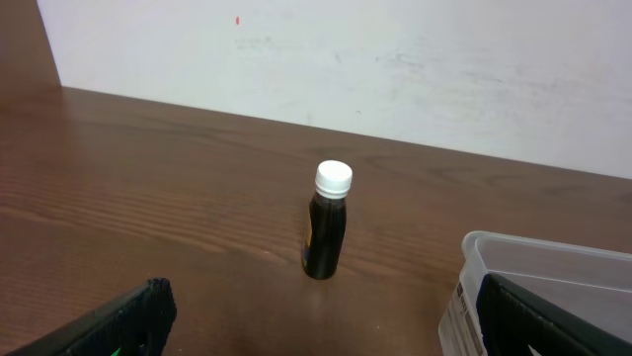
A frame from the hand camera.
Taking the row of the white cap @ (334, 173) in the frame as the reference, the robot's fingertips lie below it.
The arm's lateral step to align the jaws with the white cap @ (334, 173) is 13 mm to the right.
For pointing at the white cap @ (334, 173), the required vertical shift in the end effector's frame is down.
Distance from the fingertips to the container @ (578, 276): 257 mm.
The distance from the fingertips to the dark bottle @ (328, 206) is 174 mm.
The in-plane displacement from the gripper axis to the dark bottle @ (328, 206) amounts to 8 mm to the right and 66 mm down.
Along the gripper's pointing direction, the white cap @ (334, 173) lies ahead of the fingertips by 167 mm.
